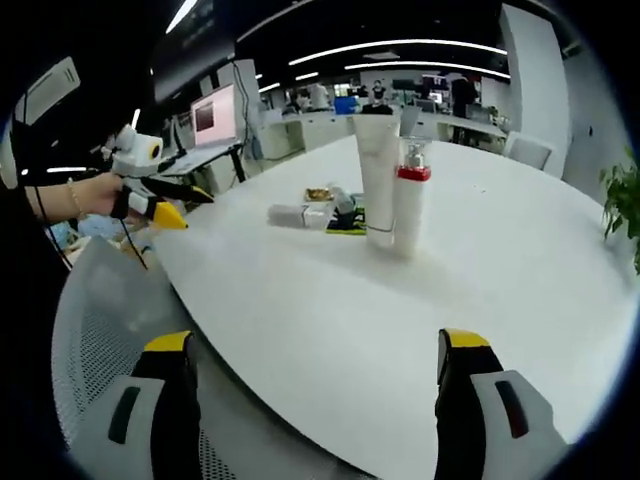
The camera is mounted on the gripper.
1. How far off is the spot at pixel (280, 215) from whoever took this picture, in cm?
40.7 centimetres
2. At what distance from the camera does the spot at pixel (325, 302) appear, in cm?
25.4 centimetres
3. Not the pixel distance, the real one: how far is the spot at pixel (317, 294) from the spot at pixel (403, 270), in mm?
122 millimetres
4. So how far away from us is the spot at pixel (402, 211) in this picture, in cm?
25.3 centimetres
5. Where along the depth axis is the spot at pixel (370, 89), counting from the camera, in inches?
169.5 inches
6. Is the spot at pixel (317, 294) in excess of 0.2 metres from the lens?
Yes
